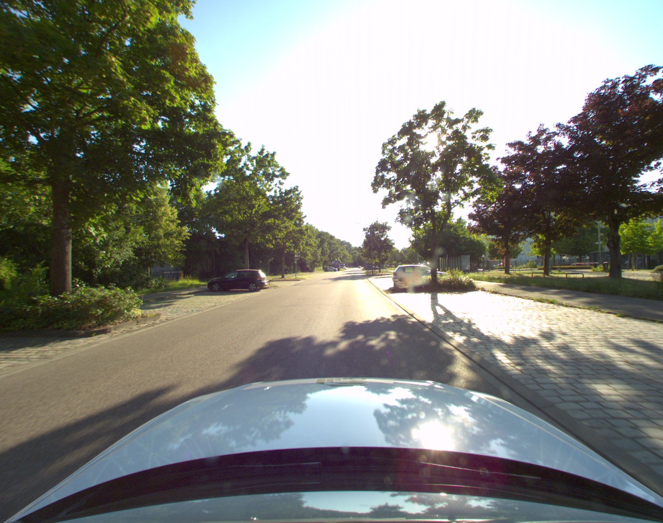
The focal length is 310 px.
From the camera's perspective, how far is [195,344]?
659 cm

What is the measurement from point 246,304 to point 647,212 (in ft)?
79.0

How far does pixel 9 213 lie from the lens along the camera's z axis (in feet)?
42.8

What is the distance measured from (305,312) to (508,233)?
26.7 metres

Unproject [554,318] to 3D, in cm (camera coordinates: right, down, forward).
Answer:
(559, 143, 755)

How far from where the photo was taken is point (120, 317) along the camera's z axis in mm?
8925

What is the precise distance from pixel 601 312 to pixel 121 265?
78.8ft

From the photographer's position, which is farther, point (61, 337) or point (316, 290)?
point (316, 290)

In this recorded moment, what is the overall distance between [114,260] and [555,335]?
2153 centimetres

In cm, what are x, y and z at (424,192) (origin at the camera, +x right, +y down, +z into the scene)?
(464, -341, 1514)

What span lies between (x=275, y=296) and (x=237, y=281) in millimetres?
5273

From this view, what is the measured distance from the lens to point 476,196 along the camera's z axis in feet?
56.6

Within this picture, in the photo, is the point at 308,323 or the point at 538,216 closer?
the point at 308,323

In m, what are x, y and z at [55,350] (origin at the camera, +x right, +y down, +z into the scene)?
(-5.77, 1.84, 6.51)

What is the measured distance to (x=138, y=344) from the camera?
6.85 m

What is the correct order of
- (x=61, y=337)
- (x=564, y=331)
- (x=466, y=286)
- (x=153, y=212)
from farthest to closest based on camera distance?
(x=153, y=212) > (x=466, y=286) > (x=61, y=337) > (x=564, y=331)

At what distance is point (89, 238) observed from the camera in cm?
1015

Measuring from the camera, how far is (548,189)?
1966 centimetres

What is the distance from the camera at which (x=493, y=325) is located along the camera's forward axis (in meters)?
7.32

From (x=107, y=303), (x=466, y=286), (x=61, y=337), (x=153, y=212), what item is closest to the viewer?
(x=61, y=337)

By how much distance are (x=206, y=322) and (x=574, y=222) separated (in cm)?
2779

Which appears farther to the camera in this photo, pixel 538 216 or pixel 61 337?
pixel 538 216

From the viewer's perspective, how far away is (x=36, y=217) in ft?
46.5
